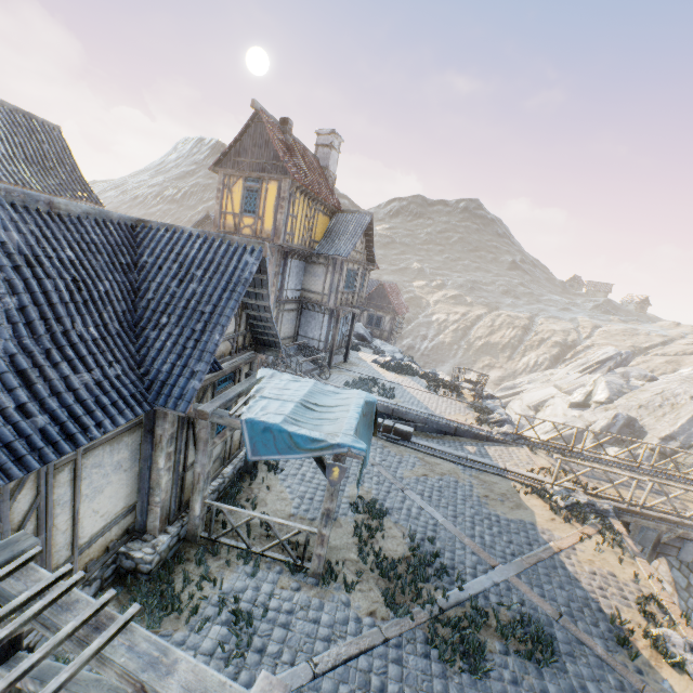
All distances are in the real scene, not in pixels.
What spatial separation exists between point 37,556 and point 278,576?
485cm

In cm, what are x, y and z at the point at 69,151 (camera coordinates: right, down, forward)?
(-1228, -868, 1538)

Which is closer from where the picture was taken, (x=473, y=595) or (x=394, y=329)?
(x=473, y=595)

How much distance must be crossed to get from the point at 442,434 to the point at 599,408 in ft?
93.9

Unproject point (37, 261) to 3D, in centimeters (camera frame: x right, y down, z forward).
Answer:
(-470, -129, 527)

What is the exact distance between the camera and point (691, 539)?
12.0m

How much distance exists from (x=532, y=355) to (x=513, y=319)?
13161 millimetres

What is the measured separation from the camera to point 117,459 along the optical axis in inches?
235

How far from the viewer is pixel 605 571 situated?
29.4 feet

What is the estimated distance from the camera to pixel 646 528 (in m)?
11.9

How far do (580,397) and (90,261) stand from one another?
148 ft

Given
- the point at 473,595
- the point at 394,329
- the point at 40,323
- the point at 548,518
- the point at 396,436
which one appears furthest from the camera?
the point at 394,329

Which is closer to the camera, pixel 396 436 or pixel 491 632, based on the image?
pixel 491 632

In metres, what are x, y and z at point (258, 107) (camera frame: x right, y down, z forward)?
(-4.11, -11.12, 16.14)

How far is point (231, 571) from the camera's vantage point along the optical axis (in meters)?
6.92

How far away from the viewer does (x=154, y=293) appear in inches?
273

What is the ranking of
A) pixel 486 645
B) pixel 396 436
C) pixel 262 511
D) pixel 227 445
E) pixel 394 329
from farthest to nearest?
pixel 394 329 > pixel 396 436 > pixel 227 445 > pixel 262 511 > pixel 486 645

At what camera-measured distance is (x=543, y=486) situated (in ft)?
40.0

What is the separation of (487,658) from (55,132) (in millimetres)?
23049

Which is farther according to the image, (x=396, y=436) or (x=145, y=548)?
(x=396, y=436)

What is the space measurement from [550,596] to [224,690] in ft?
27.0

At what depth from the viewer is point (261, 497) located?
9211 millimetres

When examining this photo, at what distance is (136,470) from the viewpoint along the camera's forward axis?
258 inches
